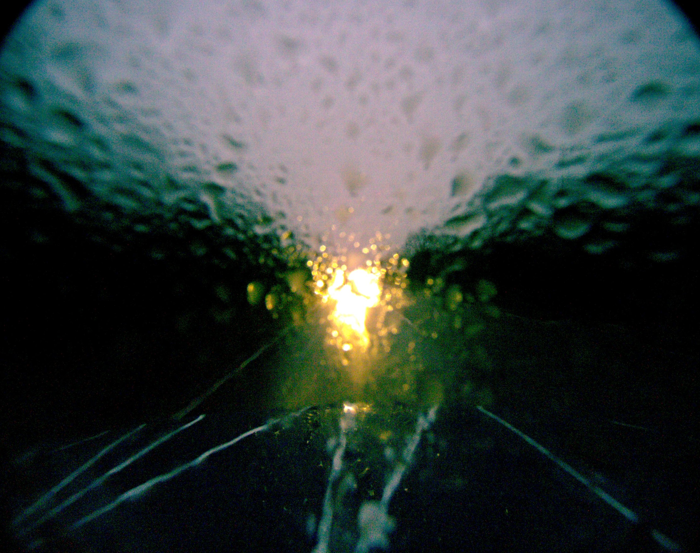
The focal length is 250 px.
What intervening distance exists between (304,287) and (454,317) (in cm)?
2767

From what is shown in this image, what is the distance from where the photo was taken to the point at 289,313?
40.9ft

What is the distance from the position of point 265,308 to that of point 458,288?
16759 mm

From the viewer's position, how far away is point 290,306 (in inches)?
649

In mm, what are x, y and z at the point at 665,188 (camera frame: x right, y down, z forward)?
(12068, -3364, 9529)

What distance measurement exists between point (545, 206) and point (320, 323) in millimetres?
15098

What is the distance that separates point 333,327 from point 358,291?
17685mm

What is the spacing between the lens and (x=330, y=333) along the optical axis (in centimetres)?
761

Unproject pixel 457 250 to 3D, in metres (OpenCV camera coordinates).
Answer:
(11.48, -2.76, 26.78)

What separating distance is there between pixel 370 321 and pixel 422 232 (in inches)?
1606

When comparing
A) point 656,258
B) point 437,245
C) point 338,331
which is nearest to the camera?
point 338,331

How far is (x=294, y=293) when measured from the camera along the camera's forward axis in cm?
2986

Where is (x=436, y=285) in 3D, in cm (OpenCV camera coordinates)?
(978, 109, 2847)

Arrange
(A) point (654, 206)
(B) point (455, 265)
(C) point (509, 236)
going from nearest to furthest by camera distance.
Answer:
1. (A) point (654, 206)
2. (C) point (509, 236)
3. (B) point (455, 265)

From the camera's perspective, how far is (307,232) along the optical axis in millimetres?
41300

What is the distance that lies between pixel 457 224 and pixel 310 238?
24770 mm

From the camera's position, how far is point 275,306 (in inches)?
627

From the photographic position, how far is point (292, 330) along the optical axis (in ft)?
27.3

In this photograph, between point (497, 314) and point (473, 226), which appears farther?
point (473, 226)

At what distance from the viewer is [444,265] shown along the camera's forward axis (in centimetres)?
2949

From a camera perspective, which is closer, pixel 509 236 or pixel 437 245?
pixel 509 236

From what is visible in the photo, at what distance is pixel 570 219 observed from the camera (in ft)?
43.1
